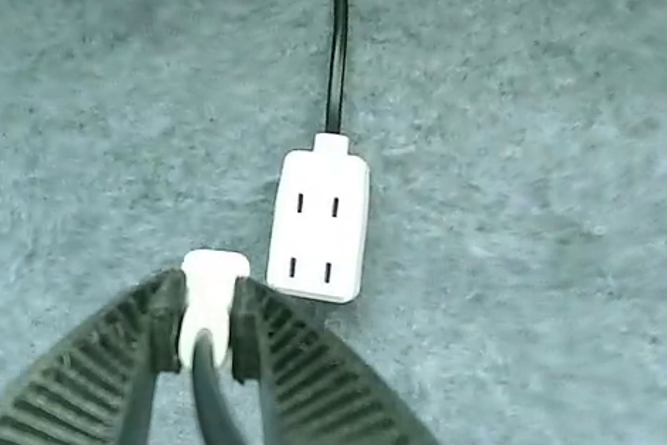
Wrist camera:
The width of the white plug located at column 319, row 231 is 3.1 cm.
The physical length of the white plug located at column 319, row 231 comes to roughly 5.6 cm.
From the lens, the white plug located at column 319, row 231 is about 21.2 cm away.
